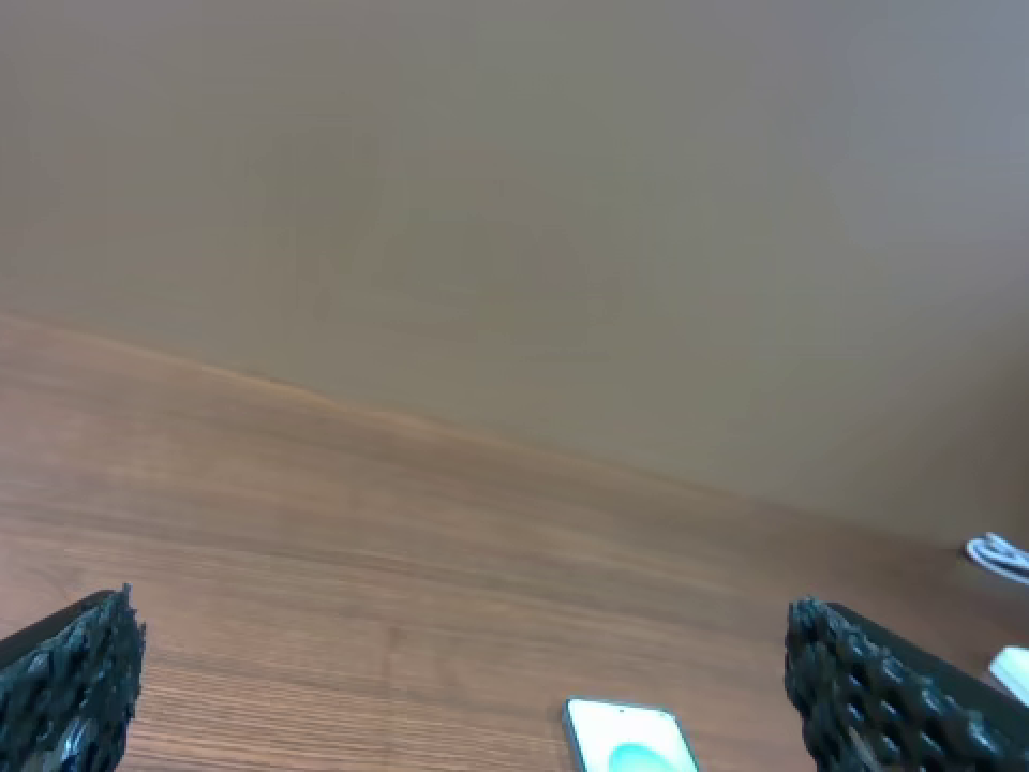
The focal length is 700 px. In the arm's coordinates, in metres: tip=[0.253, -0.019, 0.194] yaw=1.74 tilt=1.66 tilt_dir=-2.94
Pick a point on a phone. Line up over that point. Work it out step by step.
Phone: pixel (627, 736)
Where the gripper would land: below the image
Offset right in the image ≈ 0.155 m
Offset up in the image ≈ 0.203 m
Image right, in the arm's axes = (cos(yaw), sin(yaw)) = (cos(1.74), sin(1.74)) = (-0.168, 0.986)
Image up, in the arm's axes = (-sin(yaw), cos(yaw)) = (-0.986, -0.168)
Move = offset right × image right + offset up × image up = 0.155 × (-0.168, 0.986) + 0.203 × (-0.986, -0.168) = (-0.226, 0.119) m
Target = tip + move = (0.253, -0.019) + (-0.226, 0.119) = (0.027, 0.100) m
Distance to move = √((-0.226)² + 0.119²) = 0.255 m
Already lined up (within 0.02 m)? 0.255 ≥ 0.02, so no
